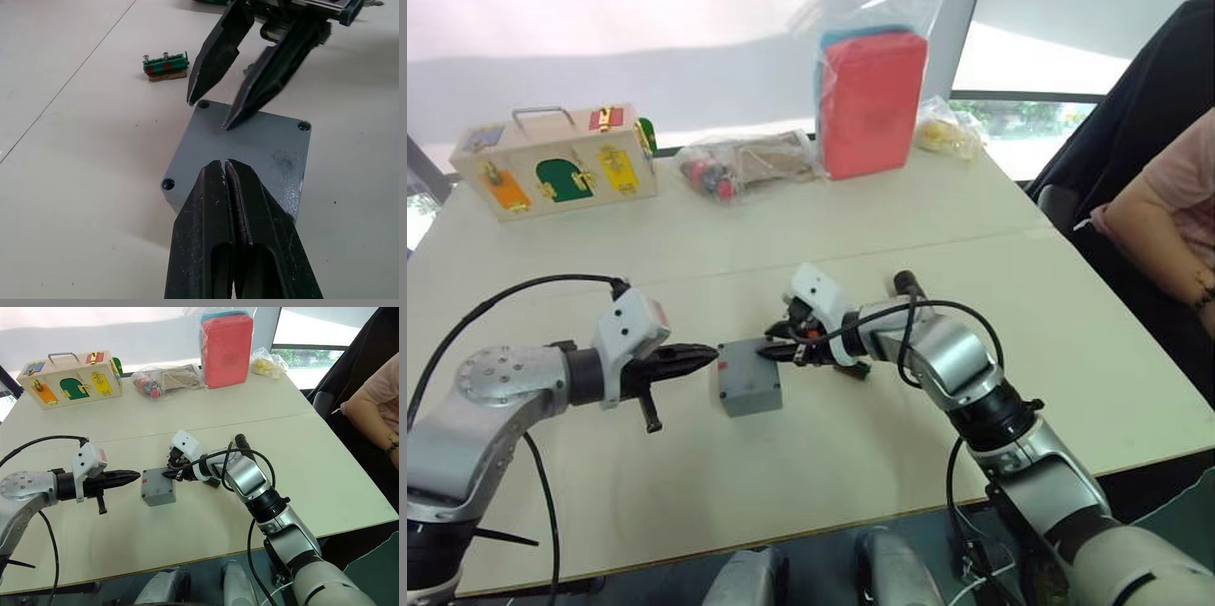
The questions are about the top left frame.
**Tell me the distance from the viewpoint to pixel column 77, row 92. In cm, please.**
Somewhere near 27.9 cm.

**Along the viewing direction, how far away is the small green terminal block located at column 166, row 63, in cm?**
Roughly 25.8 cm from the viewpoint.

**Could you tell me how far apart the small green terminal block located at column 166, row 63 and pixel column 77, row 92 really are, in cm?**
Estimated: 11.0 cm.

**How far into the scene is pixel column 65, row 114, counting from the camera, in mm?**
Roughly 262 mm.

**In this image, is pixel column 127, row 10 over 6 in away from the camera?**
yes

